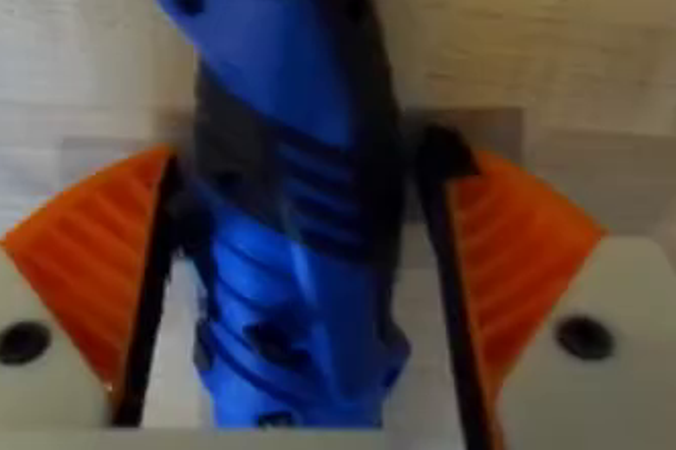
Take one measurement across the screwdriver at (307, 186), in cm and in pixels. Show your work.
Physical size ≈ 5.7 cm
Opposite edges: (179, 199), (402, 178)
Size in pixels = sqrt((402 - 179)^2 + (199 - 178)^2) = 224 px
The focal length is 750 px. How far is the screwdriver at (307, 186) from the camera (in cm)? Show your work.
Distance from the camera = focal length * physical size / size in pixels = 750 * 5.7 / 224 = 19.1 cm
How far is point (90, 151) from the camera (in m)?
0.204
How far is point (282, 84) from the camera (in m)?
0.173
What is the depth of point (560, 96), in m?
0.199
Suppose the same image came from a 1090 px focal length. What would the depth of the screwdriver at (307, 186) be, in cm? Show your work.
Distance from the camera = focal length * physical size / size in pixels = 1090 * 5.7 / 224 = 27.7 cm
